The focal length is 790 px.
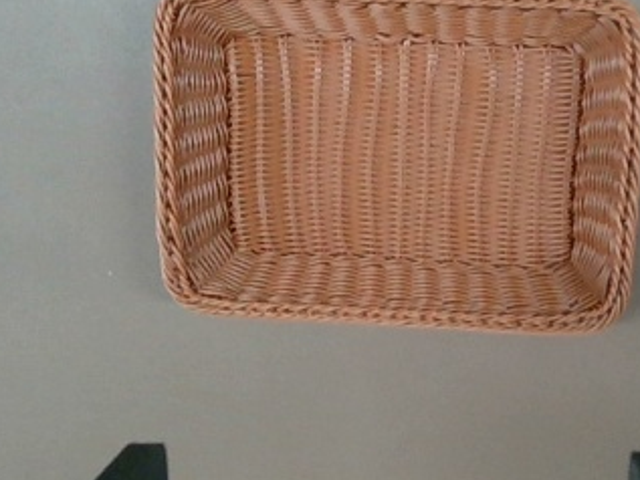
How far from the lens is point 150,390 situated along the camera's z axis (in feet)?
2.28

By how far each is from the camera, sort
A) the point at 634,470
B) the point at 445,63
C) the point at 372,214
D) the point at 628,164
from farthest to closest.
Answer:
the point at 372,214
the point at 445,63
the point at 628,164
the point at 634,470

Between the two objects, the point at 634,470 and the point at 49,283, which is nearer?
the point at 634,470

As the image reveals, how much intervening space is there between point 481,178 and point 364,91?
11.3cm

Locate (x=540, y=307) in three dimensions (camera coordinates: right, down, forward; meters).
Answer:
(0.165, 0.051, 0.572)

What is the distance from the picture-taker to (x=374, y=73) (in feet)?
1.96

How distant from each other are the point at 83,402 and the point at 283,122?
29.7 cm

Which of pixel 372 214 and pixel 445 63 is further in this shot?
pixel 372 214

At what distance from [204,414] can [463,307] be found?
0.817 feet

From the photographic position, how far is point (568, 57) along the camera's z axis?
1.863 feet

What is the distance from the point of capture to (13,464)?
732mm

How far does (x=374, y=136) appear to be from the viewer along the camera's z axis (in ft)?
2.00

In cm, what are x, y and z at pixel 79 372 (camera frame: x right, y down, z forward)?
(-19.7, 11.0, 70.2)

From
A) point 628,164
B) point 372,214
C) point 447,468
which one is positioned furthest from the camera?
point 447,468

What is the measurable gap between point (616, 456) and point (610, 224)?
219 millimetres

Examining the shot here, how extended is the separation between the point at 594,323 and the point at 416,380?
0.541ft

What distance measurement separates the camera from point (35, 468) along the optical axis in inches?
28.71

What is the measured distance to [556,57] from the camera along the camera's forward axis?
1.869 ft

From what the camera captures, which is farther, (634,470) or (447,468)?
(447,468)

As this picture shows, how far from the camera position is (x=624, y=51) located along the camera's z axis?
0.51 m

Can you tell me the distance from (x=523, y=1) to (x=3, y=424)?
557mm

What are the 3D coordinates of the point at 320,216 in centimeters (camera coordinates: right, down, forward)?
(0.2, -1.9, 63.3)

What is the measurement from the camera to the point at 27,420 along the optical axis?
0.72 m
